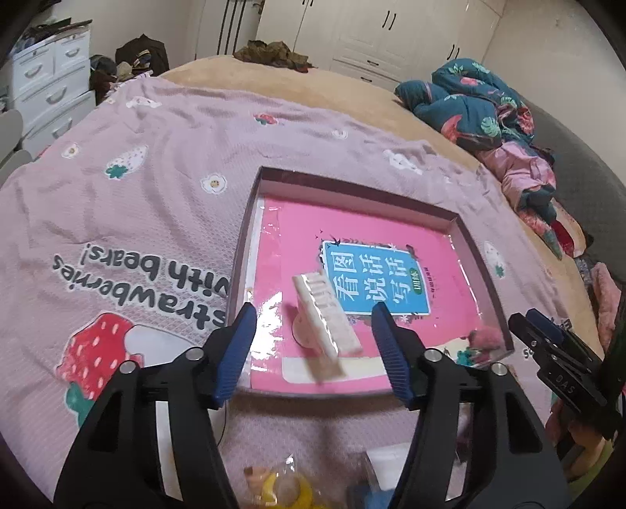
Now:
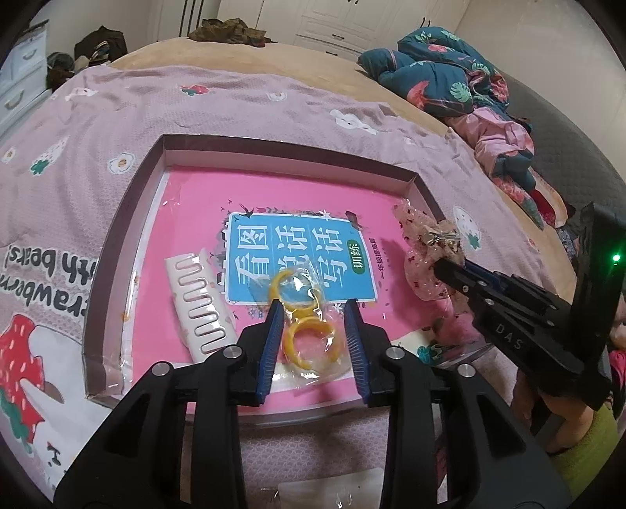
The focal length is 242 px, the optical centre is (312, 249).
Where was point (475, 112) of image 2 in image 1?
[504, 146]
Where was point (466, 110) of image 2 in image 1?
[495, 144]
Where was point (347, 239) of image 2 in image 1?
[409, 267]
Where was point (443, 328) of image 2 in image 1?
[475, 338]
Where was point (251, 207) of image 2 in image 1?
[338, 237]
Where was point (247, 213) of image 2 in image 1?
[336, 242]
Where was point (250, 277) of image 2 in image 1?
[345, 293]
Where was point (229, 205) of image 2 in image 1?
[321, 234]
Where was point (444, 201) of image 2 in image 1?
[477, 237]
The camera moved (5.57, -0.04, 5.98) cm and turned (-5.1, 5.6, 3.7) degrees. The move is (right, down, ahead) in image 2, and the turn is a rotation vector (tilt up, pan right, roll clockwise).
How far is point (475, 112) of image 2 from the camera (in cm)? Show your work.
Same point in image 1: (504, 146)
Lens distortion: too large to triangulate
Depth by eye ~ 69.2 cm
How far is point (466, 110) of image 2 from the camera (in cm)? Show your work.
Same point in image 1: (495, 144)
Lens distortion: too large to triangulate
Depth by eye ~ 71.3 cm
